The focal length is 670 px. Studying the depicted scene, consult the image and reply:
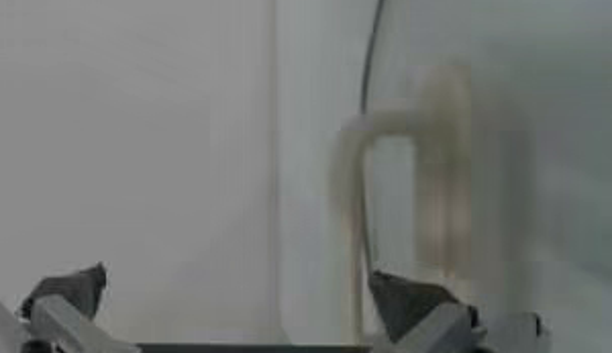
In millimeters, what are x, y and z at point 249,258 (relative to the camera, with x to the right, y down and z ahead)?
(-54, 74, 628)

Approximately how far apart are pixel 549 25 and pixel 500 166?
0.191ft

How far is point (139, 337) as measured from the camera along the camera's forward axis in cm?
62.4

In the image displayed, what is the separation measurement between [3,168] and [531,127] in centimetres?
45.0

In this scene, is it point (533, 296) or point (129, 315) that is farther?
point (129, 315)

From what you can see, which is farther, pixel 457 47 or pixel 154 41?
pixel 154 41

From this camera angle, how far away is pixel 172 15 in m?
0.544

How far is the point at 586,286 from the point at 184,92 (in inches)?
15.82

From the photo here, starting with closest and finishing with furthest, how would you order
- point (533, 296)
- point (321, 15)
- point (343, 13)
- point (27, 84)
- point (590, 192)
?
point (590, 192), point (533, 296), point (343, 13), point (321, 15), point (27, 84)

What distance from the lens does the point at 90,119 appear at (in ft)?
1.814

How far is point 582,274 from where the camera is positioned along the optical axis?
0.232 meters

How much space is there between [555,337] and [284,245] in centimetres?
36.4

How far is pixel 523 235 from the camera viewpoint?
25.8cm

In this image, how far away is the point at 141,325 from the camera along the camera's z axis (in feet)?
2.042

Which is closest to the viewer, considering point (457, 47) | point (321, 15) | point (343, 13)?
point (457, 47)

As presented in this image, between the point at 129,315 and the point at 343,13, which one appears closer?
the point at 343,13

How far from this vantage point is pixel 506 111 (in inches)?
10.19

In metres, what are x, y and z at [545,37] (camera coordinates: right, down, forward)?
(0.079, -0.047, 0.233)

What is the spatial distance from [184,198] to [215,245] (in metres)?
0.054

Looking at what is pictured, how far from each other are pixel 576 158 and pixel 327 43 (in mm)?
238

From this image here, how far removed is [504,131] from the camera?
0.262 metres

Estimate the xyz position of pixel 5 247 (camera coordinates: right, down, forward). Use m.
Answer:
(-0.265, 0.064, 0.566)

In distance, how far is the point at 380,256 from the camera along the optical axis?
0.388 meters
